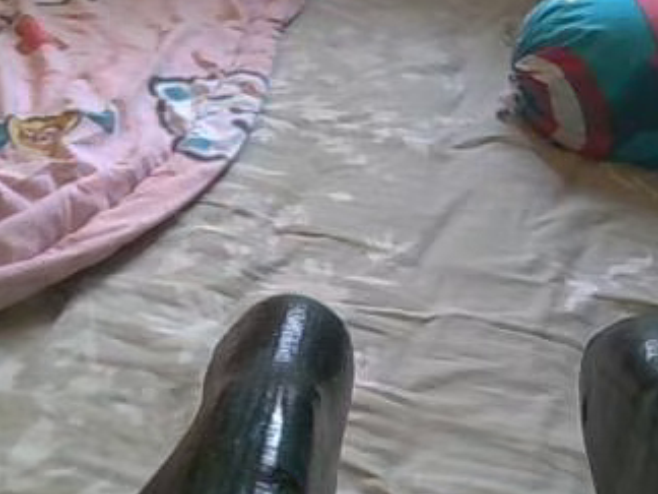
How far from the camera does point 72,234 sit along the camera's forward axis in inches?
26.73

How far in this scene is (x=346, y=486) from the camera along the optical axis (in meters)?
0.531

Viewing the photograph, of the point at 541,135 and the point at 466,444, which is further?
the point at 541,135

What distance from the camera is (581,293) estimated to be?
74.4cm

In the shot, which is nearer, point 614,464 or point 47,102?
point 614,464

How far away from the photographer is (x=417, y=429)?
1.906ft

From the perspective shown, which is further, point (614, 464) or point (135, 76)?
point (135, 76)

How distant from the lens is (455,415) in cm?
59.8

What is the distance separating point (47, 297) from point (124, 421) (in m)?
0.141

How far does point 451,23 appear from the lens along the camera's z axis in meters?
1.254

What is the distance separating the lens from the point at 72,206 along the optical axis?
697 millimetres

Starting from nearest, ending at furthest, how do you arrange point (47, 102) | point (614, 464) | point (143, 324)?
point (614, 464), point (143, 324), point (47, 102)

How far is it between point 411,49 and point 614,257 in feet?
1.561

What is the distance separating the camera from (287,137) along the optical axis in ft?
2.945

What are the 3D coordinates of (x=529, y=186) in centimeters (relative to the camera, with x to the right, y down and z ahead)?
(21.9, -6.6, 88.6)

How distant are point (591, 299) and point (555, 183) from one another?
196mm

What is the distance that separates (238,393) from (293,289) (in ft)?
2.025

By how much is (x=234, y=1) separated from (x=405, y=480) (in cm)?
78.2

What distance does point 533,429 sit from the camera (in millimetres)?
596

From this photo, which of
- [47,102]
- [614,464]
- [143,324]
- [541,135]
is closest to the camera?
[614,464]

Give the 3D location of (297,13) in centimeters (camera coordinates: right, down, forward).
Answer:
(-4.2, -32.3, 117.2)

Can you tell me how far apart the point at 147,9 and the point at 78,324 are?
1.887ft

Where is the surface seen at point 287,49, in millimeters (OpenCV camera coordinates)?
(-51, -249, 1071)
